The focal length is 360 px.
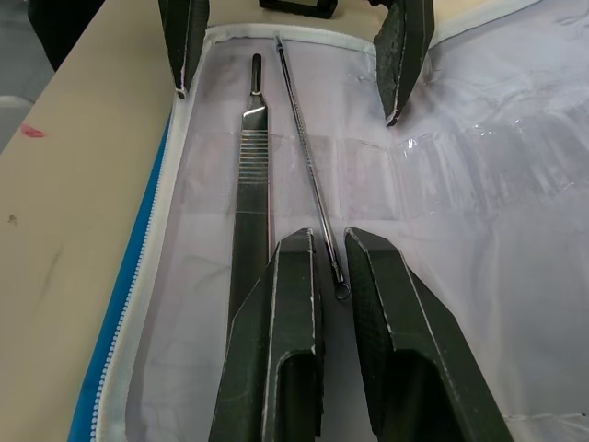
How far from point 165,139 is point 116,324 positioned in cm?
6.6

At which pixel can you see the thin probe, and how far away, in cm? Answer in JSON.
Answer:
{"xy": [309, 166], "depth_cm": 12.4}

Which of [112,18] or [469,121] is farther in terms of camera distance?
[112,18]

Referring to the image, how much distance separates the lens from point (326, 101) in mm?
142

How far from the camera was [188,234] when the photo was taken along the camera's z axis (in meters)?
0.106

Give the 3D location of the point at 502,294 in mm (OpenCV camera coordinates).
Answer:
(58, 21, 100)

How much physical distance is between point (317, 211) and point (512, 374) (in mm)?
67

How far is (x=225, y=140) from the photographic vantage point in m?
0.127

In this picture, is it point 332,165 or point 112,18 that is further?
point 112,18

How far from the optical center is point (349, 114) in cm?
13.9

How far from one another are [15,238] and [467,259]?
137mm

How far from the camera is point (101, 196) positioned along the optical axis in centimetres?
11.9

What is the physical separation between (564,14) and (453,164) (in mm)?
86

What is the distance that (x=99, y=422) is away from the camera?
0.076m

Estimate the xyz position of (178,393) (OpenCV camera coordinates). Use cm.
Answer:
(-2.7, 4.1, 8.4)

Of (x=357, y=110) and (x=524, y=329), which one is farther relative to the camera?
(x=357, y=110)

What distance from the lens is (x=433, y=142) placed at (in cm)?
13.0

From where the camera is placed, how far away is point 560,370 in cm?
9.0
